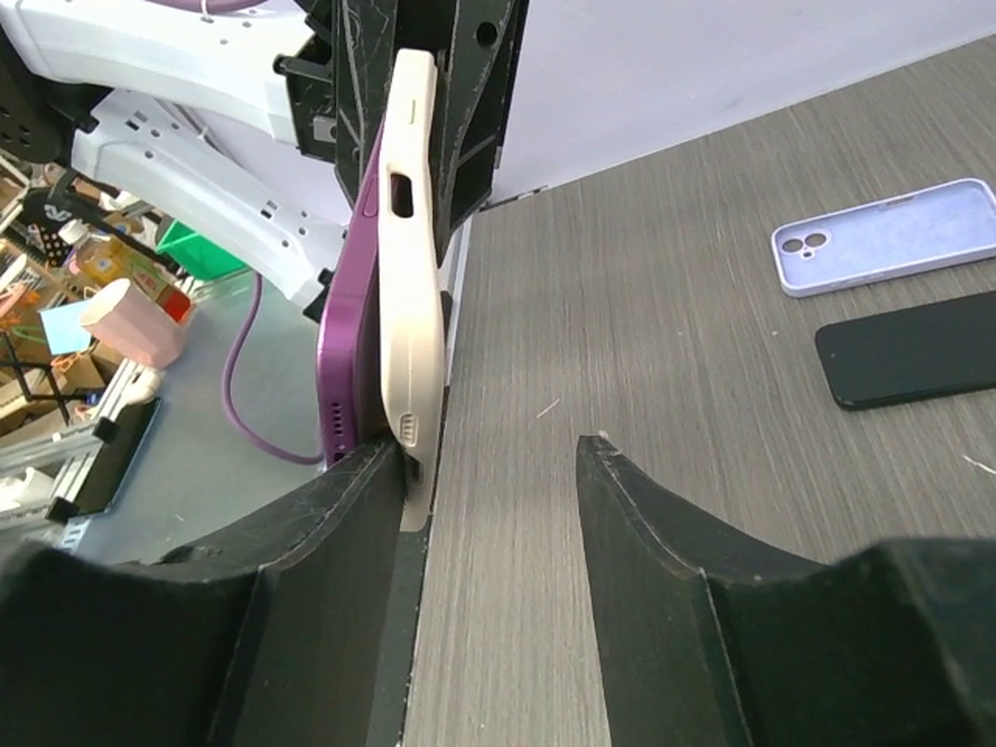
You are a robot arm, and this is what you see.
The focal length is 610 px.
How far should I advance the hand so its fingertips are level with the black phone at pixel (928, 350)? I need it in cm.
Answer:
Approx. 18.5 centimeters.
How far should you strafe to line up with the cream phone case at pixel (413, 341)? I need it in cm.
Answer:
Just about 1.3 centimeters left.
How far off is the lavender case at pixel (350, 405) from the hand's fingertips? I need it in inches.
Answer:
Approximately 1.7 inches.
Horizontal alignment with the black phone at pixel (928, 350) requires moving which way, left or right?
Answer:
Going by the photo, right.
